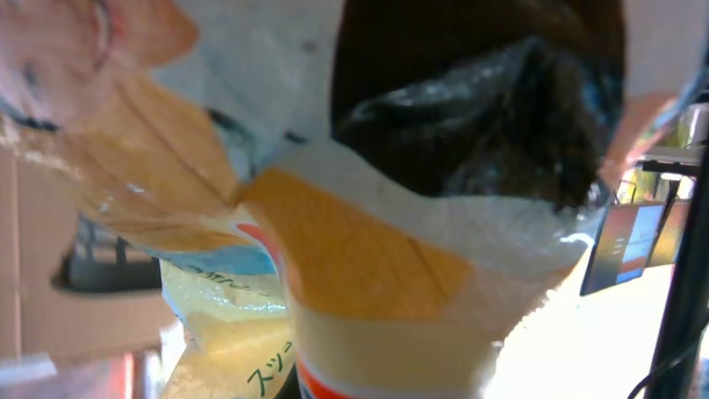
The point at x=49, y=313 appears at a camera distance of 76cm.
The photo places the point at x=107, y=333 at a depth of 83cm.
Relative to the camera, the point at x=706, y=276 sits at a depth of 27cm.
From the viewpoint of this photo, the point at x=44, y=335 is 76cm away.
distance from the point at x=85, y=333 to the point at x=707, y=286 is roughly 101cm
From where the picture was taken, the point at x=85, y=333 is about 80cm away.
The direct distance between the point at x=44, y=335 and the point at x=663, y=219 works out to 220cm.
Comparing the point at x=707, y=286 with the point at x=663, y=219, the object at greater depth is the point at x=663, y=219.
